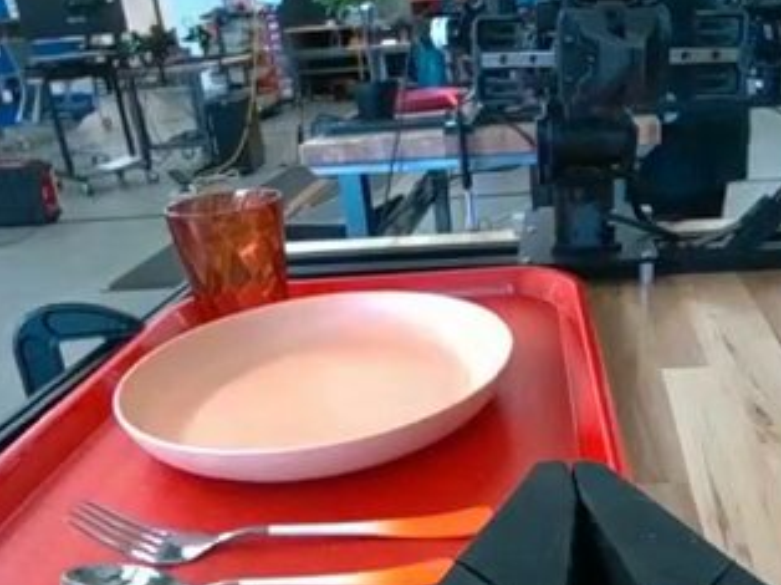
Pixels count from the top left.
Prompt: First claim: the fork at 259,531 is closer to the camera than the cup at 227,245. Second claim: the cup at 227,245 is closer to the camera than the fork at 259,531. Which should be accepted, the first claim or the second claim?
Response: the first claim

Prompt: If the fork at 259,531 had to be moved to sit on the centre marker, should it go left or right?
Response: right

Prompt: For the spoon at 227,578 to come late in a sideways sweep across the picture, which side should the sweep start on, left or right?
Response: right

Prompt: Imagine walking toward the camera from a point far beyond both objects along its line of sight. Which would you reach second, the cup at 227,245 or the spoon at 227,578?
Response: the spoon

